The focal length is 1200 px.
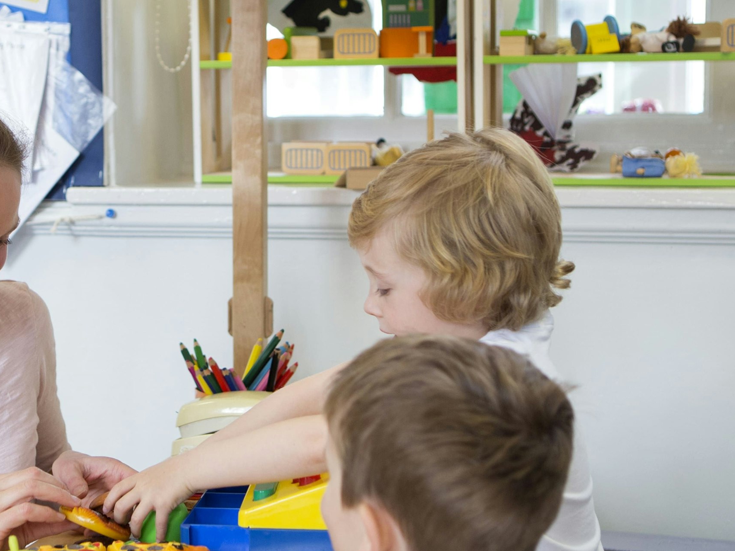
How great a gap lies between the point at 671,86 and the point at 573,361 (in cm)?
65

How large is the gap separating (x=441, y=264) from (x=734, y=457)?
1222mm

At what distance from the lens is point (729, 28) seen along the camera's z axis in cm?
229

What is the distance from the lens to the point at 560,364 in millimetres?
2357

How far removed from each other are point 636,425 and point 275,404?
110cm

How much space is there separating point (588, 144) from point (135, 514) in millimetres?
1581

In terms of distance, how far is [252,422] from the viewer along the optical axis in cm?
145

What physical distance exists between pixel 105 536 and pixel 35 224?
135 cm

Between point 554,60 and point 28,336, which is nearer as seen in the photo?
point 28,336

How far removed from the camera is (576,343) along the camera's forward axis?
7.72 ft

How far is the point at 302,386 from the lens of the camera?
1453 mm

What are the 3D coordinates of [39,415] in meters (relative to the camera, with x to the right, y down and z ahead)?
(-0.48, 0.21, 1.72)

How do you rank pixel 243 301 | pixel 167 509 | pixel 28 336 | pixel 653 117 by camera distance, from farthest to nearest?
pixel 653 117, pixel 243 301, pixel 28 336, pixel 167 509

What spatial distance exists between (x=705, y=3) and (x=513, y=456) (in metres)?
1.85

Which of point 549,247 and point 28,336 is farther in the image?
point 28,336

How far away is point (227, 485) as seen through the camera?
1353 millimetres

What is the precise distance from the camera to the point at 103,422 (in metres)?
2.58

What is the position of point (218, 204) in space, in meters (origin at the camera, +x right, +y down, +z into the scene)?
(-0.30, -0.15, 2.44)

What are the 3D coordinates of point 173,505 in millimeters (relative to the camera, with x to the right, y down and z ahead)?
(-217, 258, 1335)

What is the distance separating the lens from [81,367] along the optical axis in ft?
8.44

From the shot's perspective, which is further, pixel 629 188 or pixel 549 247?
pixel 629 188

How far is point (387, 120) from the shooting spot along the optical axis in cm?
270

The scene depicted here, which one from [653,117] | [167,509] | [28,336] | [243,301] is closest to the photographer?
[167,509]
